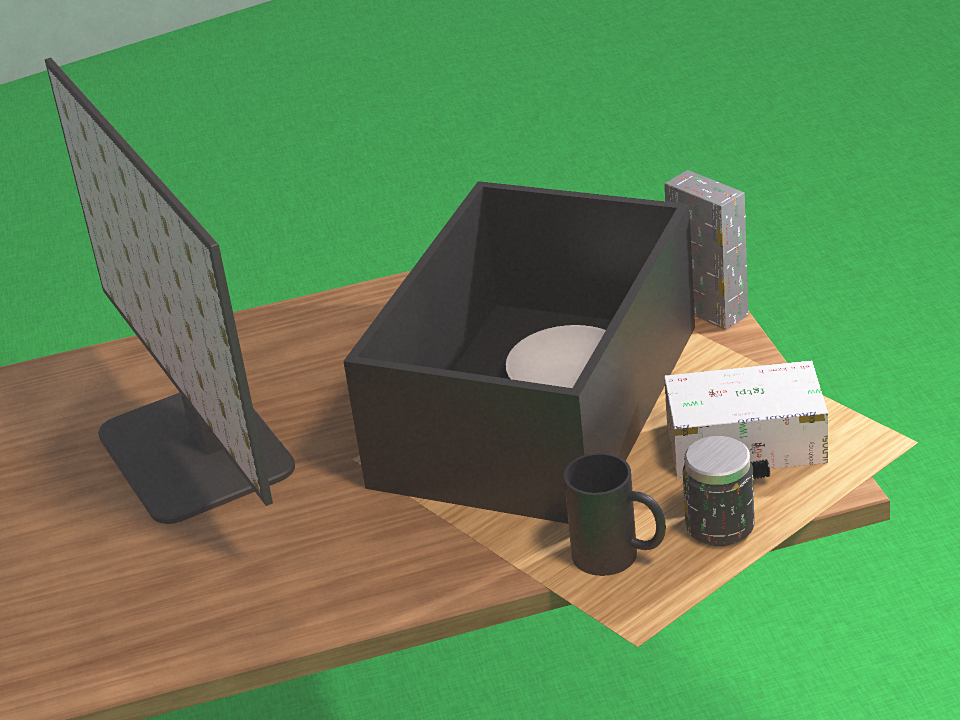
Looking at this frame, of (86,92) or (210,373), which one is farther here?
(86,92)

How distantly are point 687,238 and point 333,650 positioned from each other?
0.647 metres

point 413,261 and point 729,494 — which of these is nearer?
point 729,494

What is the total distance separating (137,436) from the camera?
7.310 feet

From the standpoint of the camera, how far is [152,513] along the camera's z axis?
2.110 m

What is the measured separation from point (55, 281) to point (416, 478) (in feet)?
6.701

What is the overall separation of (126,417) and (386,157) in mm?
2043

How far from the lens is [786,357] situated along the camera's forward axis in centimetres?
346.7

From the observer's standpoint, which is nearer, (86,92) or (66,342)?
(66,342)

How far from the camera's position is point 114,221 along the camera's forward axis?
7.013 ft

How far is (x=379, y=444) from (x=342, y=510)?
0.085 meters

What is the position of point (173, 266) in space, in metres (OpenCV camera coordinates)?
(-0.308, -0.094, 1.958)

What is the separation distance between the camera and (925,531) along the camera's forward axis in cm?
304.7

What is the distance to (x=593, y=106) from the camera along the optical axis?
4.325m

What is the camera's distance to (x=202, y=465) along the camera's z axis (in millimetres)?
2170

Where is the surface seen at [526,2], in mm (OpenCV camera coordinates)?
(115, -883, 4812)

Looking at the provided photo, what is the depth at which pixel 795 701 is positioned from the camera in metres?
2.776

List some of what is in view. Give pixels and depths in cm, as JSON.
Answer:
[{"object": "monitor", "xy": [175, 326], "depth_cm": 204.9}, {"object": "jar", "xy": [718, 491], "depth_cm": 193.5}]
